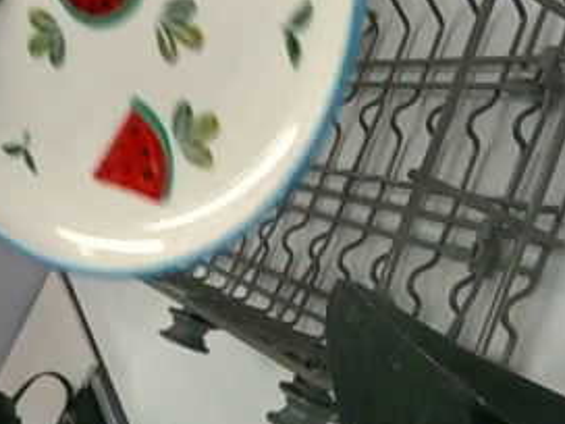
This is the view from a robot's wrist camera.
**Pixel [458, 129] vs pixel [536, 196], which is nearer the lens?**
pixel [536, 196]

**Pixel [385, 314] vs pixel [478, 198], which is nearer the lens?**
pixel [385, 314]

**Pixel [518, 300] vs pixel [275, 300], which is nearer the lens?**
pixel [518, 300]

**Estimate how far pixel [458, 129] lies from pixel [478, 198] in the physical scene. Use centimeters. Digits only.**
5.0

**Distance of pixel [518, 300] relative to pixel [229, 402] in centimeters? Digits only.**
21.5

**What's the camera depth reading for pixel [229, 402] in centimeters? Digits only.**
51.9

